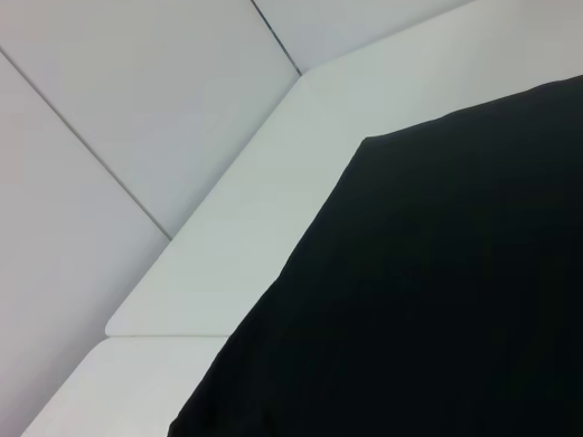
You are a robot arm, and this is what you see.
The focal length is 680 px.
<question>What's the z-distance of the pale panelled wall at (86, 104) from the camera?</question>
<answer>~89.3 cm</answer>
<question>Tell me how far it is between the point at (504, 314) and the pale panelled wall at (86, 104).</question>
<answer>~63.4 cm</answer>
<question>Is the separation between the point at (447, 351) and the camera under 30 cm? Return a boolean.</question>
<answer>false</answer>
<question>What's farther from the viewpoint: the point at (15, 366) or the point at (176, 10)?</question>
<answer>the point at (176, 10)</answer>
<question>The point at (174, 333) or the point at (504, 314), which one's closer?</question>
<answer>the point at (504, 314)</answer>
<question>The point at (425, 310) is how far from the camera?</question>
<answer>~50.9 cm</answer>
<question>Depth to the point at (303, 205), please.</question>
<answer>~78.1 cm</answer>
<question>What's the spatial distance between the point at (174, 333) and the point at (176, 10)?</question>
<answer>~50.0 cm</answer>
